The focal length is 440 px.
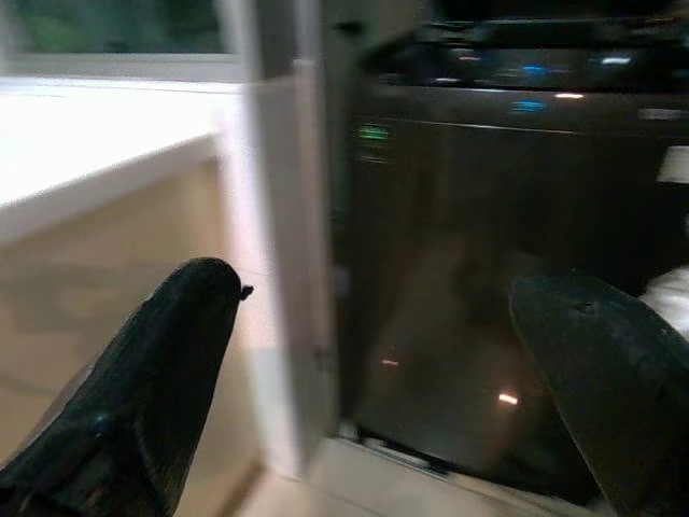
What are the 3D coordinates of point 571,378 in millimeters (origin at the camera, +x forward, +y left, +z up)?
(80, -41, -23)

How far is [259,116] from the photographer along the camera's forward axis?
1.772ft

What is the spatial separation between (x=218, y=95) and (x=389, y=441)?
2.458 ft

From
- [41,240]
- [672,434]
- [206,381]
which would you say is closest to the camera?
[672,434]

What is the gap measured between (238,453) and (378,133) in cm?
60.7

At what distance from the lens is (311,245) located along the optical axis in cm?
70.2

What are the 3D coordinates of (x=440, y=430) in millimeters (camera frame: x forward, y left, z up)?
(877, -194, -355)

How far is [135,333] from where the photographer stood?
0.069 m

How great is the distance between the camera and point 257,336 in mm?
715

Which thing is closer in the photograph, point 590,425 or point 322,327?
point 590,425

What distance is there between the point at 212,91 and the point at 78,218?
0.814 feet

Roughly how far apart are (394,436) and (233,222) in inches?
23.37

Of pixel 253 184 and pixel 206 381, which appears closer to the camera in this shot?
pixel 206 381

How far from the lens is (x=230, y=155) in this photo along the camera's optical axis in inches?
22.41

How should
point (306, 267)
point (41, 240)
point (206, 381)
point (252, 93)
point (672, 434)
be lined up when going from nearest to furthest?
point (672, 434) < point (206, 381) < point (41, 240) < point (252, 93) < point (306, 267)

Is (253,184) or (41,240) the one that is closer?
(41,240)

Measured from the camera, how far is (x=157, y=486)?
64 mm

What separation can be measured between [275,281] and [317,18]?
367mm

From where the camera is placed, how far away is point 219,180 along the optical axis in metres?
0.577

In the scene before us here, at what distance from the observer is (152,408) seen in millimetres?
61

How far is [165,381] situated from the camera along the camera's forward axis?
65mm

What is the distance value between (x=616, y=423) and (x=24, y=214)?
430mm

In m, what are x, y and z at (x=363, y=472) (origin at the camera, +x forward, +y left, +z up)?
(0.901, -0.040, -0.452)
